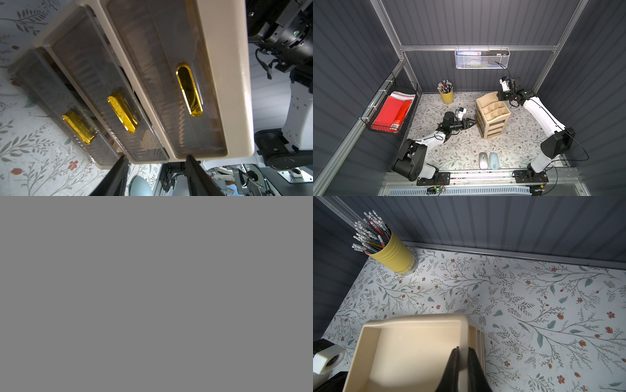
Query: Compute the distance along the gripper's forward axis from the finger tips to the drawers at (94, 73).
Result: Something like 4.9 cm.
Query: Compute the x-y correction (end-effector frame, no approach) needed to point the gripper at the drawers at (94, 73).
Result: 6.3 cm to the left and 5.8 cm up.
